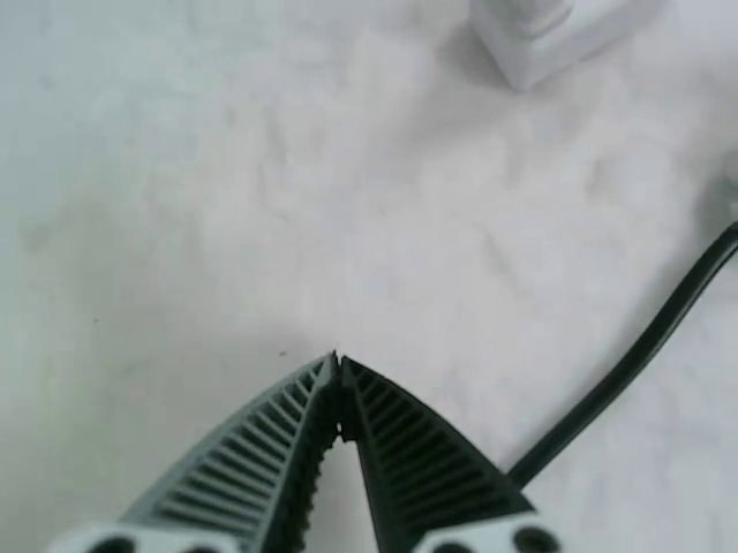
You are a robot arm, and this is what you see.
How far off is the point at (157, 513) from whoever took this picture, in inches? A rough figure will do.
It's roughly 3 inches from the lens.
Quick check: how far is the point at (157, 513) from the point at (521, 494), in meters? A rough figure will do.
Roughly 0.06 meters in a straight line.
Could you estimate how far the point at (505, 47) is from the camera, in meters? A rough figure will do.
Close to 0.14 meters.
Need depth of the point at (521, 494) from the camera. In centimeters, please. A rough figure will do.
Around 8 centimeters.
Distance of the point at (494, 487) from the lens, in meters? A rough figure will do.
The camera is 0.09 meters from the point at (494, 487).
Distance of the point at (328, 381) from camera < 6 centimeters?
No.
